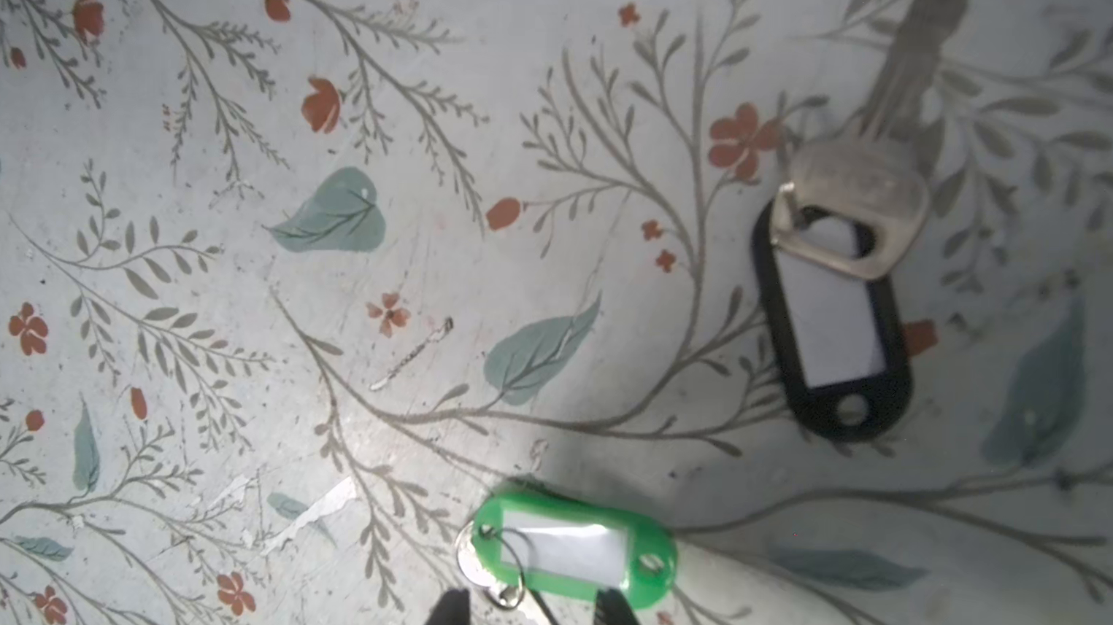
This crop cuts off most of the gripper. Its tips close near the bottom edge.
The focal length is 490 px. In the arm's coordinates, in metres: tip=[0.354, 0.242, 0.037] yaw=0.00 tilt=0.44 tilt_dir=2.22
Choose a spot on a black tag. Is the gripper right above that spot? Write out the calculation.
Black tag: at (898, 374)
Where the gripper would land: (556, 544)
Gap right in the image ≈ 0.067 m
Gap up in the image ≈ 0.044 m
Image right, in the arm's axes = (cos(yaw), sin(yaw)) = (cos(0.00), sin(0.00)) = (1.000, 0.000)
Image up, in the arm's axes = (-sin(yaw), cos(yaw)) = (0.000, 1.000)
Move = gap right × image right + gap up × image up = 0.067 × (1.000, 0.000) + 0.044 × (0.000, 1.000) = (0.067, 0.044) m
New position = tip + move = (0.354, 0.242) + (0.067, 0.044) = (0.421, 0.286) m
Distance to move = √(0.067² + 0.044²) = 0.080 m
Lined up (within 0.02 m)? 0.080 ≥ 0.02, so no
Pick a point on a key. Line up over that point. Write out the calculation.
Key: at (858, 188)
Where the gripper would land: (556, 544)
Gap right in the image ≈ 0.058 m
Gap up in the image ≈ 0.076 m
Image right, in the arm's axes = (cos(yaw), sin(yaw)) = (cos(0.00), sin(0.00)) = (1.000, 0.000)
Image up, in the arm's axes = (-sin(yaw), cos(yaw)) = (0.000, 1.000)
Move = gap right × image right + gap up × image up = 0.058 × (1.000, 0.000) + 0.076 × (0.000, 1.000) = (0.058, 0.076) m
New position = tip + move = (0.354, 0.242) + (0.058, 0.076) = (0.412, 0.318) m
Distance to move = √(0.058² + 0.076²) = 0.096 m
Lined up before moving (within 0.02 m)? 0.096 ≥ 0.02, so no
